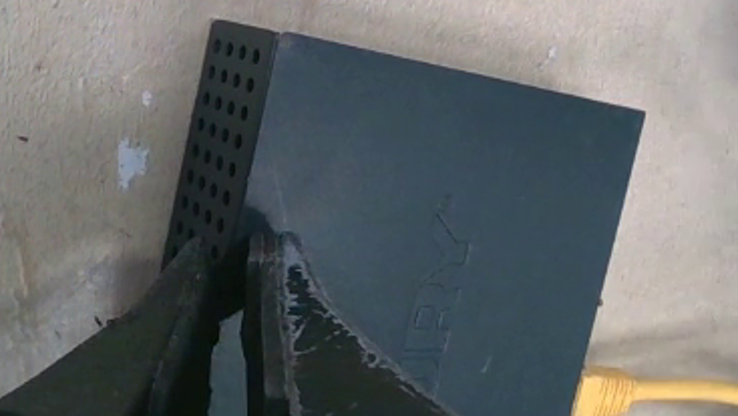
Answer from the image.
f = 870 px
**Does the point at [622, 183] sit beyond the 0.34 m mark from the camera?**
nope

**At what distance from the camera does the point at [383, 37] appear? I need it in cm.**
18.3 cm

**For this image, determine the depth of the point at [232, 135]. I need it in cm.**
15.0 cm

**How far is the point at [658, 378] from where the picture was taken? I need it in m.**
0.277 m

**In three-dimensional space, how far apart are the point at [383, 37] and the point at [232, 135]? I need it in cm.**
4.9 cm

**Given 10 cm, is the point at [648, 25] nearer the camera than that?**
nope

